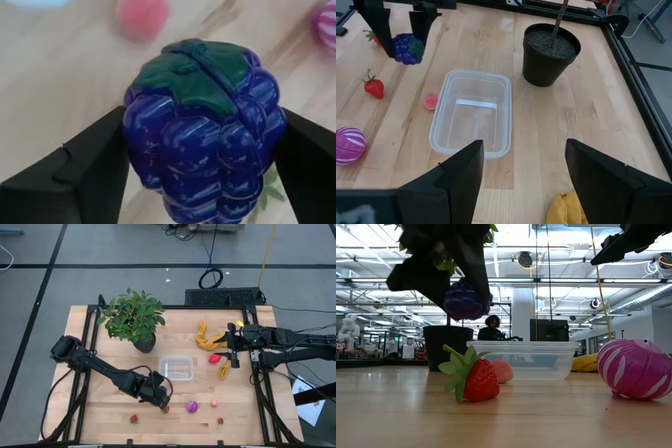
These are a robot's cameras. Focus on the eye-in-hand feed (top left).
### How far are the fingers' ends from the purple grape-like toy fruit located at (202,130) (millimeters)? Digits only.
36

